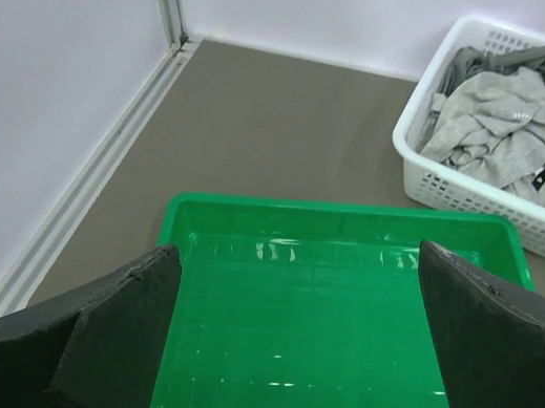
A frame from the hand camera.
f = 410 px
* **deeper of the white basket at (446, 183) and the spot at (47, 60):** the spot at (47, 60)
* **Distance (the green tray at (312, 315), the white basket at (446, 183)):** 20 cm
* **dist the spot at (55, 212) to the spot at (467, 135):** 53 cm
* **spatial distance the spot at (522, 336) to the spot at (455, 134):** 47 cm
* **camera-nearest of the spot at (455, 134) and the green tray at (312, 315):** the green tray at (312, 315)
* **camera range to the spot at (467, 135):** 49 cm
* **the spot at (522, 336) compared to the spot at (420, 109), nearer:** the spot at (522, 336)
